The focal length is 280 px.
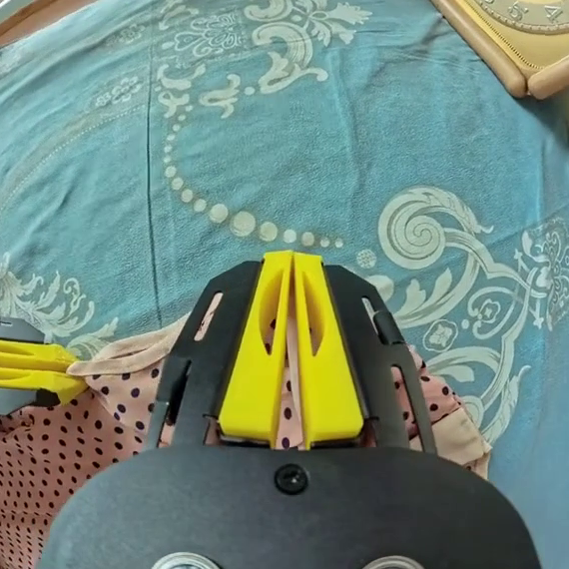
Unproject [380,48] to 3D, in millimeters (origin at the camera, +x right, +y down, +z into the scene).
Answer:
(134, -328, 288)

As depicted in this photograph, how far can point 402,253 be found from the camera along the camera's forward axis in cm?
25.7

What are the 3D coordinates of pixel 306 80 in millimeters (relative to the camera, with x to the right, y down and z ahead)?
(26, -246, 282)

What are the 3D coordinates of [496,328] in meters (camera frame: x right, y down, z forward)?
(0.225, 0.051, 0.245)

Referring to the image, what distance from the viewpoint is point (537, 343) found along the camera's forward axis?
239 millimetres

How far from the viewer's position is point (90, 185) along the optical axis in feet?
0.869

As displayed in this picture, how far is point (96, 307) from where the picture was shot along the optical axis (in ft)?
0.823

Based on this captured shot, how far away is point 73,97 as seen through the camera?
0.913 ft

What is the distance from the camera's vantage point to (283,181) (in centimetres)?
26.7

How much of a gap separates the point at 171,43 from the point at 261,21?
0.447 feet

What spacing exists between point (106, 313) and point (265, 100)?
0.290 meters

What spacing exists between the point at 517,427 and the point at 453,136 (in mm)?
356

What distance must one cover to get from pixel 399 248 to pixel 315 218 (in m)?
0.088

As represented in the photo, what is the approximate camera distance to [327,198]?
0.870 feet

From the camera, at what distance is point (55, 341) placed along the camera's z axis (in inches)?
9.63

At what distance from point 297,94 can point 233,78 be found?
0.086 m

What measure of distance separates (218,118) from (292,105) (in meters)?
0.087

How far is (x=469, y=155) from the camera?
0.270 m
